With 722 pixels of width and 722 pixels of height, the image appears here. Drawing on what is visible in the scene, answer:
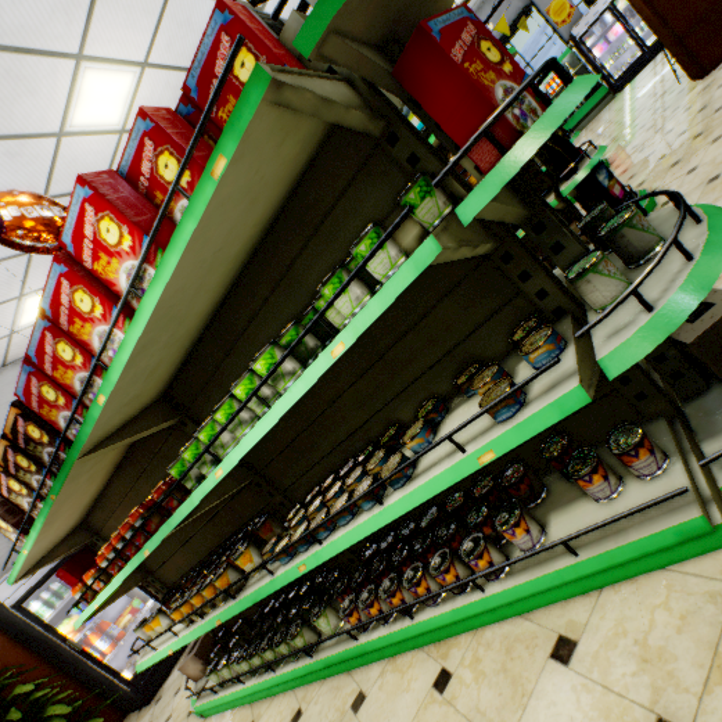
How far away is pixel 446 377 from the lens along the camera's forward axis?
6.74 ft

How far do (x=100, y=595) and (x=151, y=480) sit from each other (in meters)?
0.82

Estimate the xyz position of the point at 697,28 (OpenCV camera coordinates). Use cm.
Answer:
(454, -445, 599)

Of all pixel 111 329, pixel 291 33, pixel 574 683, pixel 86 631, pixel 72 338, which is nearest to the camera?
pixel 574 683

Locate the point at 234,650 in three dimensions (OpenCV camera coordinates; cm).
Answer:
(-95, 220, 330)

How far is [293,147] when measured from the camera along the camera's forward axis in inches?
61.4

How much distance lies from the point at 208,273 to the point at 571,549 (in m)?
1.74

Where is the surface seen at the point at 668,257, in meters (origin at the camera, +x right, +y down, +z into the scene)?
(0.99, -0.33, 1.39)

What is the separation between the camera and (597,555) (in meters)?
1.50

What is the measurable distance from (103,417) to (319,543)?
3.80ft

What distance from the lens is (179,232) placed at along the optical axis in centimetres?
143

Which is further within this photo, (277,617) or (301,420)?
(277,617)

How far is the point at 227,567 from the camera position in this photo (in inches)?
103

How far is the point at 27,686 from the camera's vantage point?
15.9ft

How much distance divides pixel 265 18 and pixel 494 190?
1.30 meters

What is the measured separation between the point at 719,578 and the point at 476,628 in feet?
3.37

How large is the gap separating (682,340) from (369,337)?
128 centimetres

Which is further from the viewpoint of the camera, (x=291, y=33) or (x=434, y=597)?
(x=434, y=597)

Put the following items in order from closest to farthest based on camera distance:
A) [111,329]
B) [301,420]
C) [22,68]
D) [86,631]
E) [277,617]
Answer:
1. [111,329]
2. [301,420]
3. [277,617]
4. [22,68]
5. [86,631]

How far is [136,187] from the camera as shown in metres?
1.71

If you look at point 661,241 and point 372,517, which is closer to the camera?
point 661,241

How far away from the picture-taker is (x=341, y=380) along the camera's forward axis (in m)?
2.27

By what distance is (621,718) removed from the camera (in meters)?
1.19
